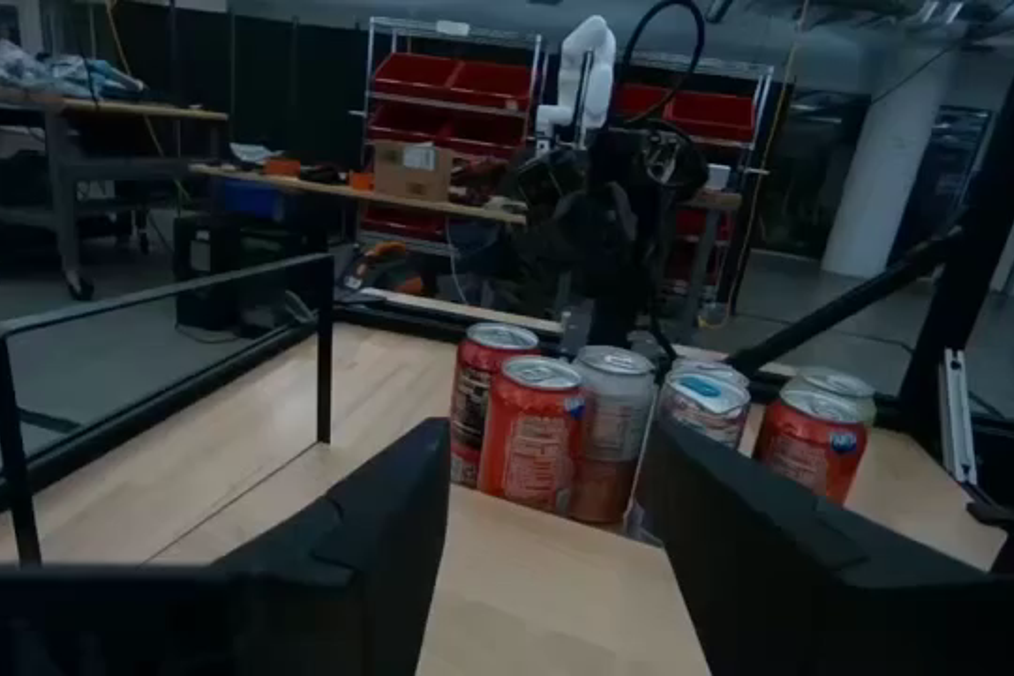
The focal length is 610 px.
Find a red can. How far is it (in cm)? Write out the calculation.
Pixel: (536, 406)
Edges: (522, 504), (544, 357)
Size in the image = √((544 − 522)² + (504 − 357)²) = 149 px
Actual size ≈ 9.8 cm
Distance = focal length × actual size ÷ size in the image = 610 × 9.8 ÷ 149 = 40.1 cm
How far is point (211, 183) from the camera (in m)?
2.952
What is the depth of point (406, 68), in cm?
359.6
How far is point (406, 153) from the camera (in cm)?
277.7
